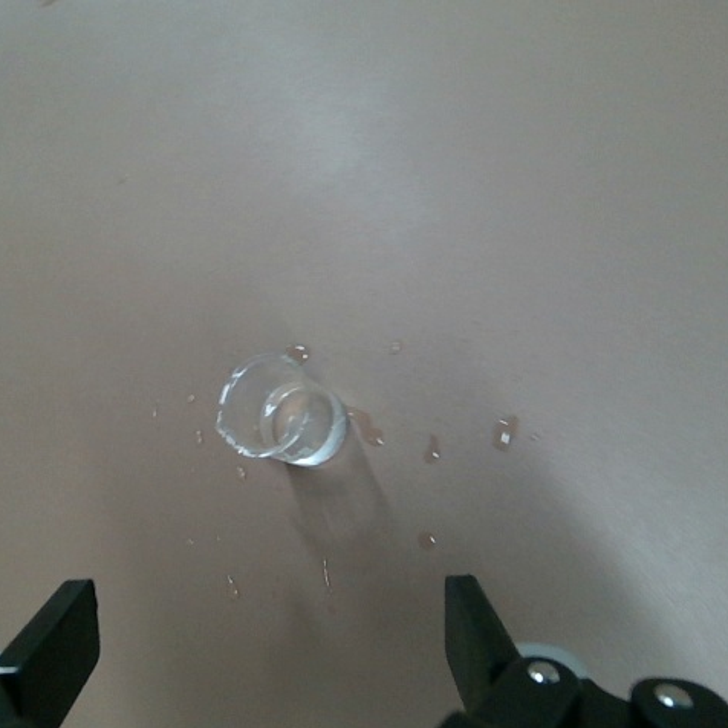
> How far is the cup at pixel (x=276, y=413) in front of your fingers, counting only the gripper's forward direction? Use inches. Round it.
About 7in along the axis.
